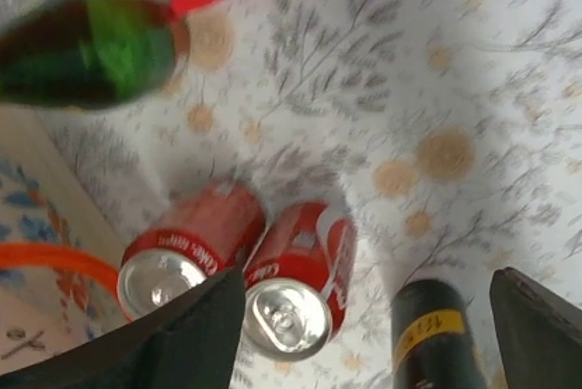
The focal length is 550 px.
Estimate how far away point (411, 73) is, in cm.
37.2
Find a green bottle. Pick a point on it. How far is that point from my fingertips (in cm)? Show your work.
Where the fingertips would meet: at (367, 268), depth ~ 14.9 cm
Green bottle: at (91, 49), depth ~ 26.6 cm
Ahead = object depth - fingertip depth = 26.6 - 14.9 = 11.7 cm
Right of the fingertips ~ -13.5 cm
Down from the fingertips ~ -9.2 cm
Total distance = sqrt(ahead**2 + right**2 + down**2) = sqrt(11.7**2 + (-13.5)**2 + (-9.2)**2) = 20.1 cm
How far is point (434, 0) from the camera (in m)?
0.35
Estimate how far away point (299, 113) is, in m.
0.38
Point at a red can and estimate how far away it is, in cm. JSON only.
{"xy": [298, 271], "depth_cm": 30.5}
